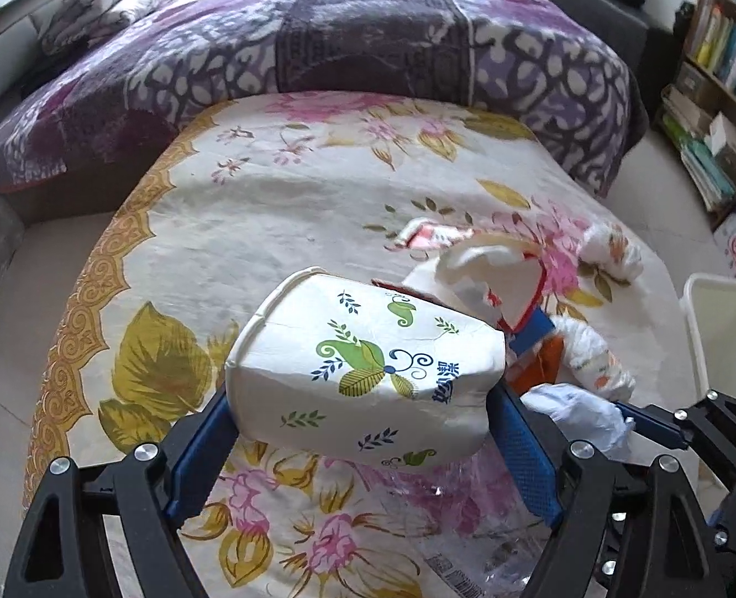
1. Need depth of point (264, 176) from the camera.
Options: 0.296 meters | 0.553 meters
0.296 meters
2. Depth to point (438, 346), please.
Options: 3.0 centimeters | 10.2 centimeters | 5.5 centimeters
10.2 centimeters
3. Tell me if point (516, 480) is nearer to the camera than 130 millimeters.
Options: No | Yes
Yes
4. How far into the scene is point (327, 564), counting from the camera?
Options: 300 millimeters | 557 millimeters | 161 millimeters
161 millimeters
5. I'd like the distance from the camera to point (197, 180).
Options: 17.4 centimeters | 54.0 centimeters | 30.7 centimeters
30.7 centimeters
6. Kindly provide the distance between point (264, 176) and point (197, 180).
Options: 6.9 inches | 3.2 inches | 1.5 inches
3.2 inches
